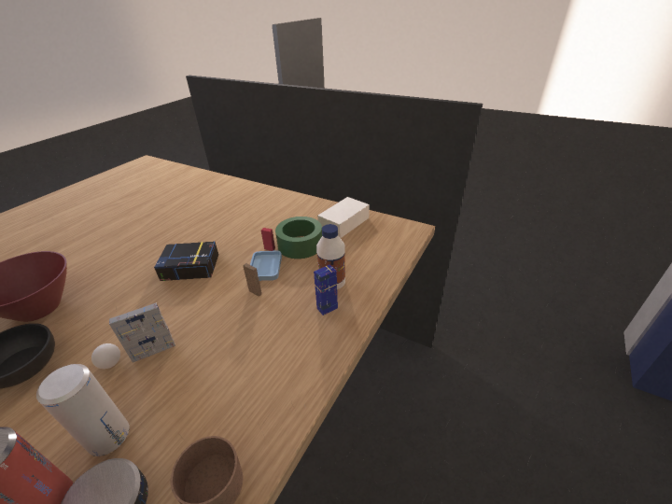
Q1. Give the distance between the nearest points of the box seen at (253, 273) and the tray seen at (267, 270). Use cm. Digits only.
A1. 2.5

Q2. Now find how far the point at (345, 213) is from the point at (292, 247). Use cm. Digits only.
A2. 17.5

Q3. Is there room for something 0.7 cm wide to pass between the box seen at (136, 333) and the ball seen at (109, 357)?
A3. Yes.

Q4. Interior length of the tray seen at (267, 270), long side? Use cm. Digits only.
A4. 8.1

